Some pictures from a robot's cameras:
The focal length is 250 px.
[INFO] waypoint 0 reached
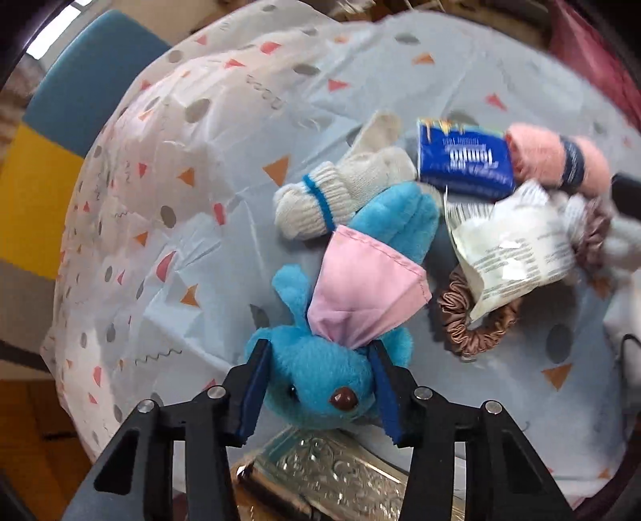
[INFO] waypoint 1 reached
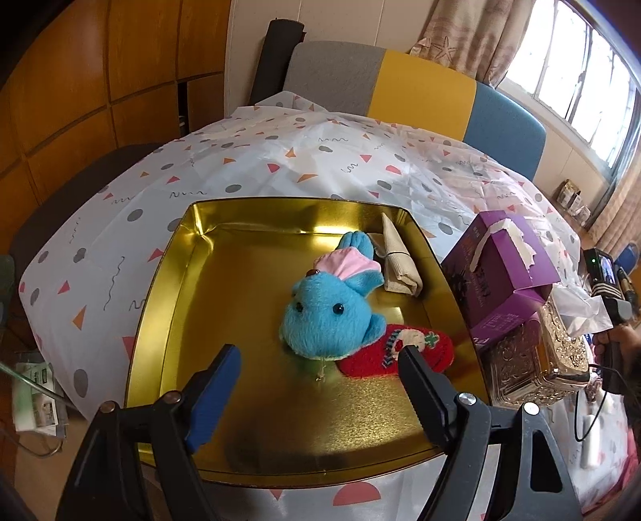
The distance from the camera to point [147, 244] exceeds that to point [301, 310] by 3.7 inches.
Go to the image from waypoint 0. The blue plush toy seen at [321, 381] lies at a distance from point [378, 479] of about 3.2 inches.
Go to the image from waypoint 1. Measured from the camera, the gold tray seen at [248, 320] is 9.0 inches away.
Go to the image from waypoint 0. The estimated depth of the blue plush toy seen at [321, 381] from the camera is 4.0 inches.
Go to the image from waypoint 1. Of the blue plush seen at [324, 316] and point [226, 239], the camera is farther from point [226, 239].
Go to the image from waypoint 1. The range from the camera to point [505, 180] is 21.1 inches.
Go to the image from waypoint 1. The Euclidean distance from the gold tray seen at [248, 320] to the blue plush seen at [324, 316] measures 3.5 inches.
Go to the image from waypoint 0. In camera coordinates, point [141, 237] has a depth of 11.4 inches.
